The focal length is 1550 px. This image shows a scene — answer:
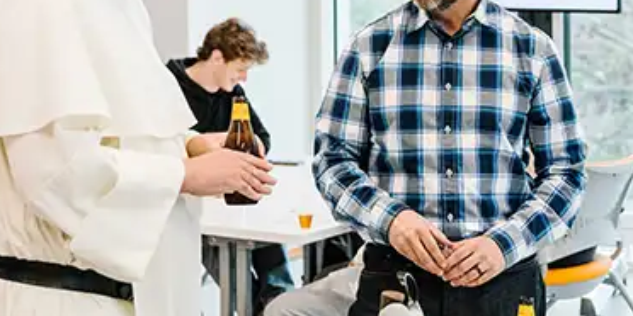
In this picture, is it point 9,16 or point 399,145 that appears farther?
point 399,145

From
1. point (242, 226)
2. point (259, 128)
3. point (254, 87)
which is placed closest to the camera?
point (242, 226)

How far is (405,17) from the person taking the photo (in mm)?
3359

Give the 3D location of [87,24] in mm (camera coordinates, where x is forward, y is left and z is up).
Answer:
(2609, 379, 222)

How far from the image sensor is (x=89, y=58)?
2.59 meters

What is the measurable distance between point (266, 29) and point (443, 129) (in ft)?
17.3

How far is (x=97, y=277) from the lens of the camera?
265 cm

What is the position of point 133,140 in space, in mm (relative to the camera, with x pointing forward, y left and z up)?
(2659, 309, 30)

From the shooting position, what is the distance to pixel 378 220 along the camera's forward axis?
323cm

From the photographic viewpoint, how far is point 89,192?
8.28 feet

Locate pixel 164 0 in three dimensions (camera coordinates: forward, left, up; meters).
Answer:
(8.03, 0.78, 0.81)

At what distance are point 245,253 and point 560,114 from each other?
188 centimetres

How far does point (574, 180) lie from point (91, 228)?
48.8 inches

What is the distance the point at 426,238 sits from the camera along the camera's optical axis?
10.3 ft

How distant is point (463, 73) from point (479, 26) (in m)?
0.11

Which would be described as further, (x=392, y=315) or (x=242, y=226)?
(x=242, y=226)

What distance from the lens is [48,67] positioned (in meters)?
2.54

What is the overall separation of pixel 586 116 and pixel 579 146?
5.01 m

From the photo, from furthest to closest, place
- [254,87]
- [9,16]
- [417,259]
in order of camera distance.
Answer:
[254,87], [417,259], [9,16]

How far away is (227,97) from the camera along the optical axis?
6185mm

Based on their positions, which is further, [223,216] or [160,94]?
[223,216]

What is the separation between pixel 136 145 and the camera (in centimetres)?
266

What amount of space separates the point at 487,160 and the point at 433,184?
126mm
